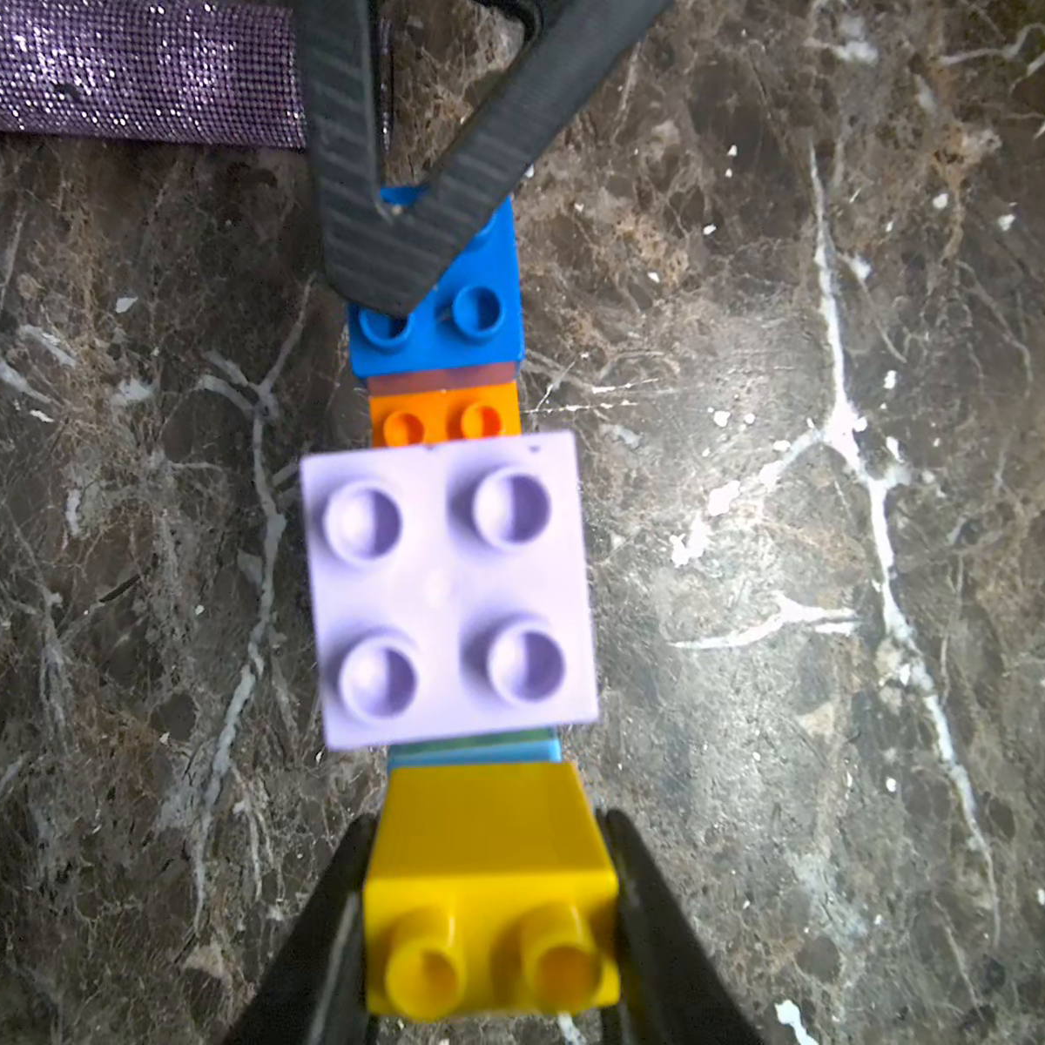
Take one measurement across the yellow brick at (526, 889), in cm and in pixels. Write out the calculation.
Actual size ≈ 3.1 cm
Edge pixels: (363, 895), (617, 887)
Size in the image = √((617 − 363)² + (895 − 887)²) = 254 px
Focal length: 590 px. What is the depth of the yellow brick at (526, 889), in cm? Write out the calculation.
Distance = focal length × actual size ÷ size in the image = 590 × 3.1 ÷ 254 = 7.2 cm
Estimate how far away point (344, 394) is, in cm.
22.1
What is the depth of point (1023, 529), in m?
0.226
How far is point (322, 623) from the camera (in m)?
0.068
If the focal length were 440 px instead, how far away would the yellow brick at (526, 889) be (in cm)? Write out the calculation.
Distance = focal length × actual size ÷ size in the image = 440 × 3.1 ÷ 254 = 5.4 cm
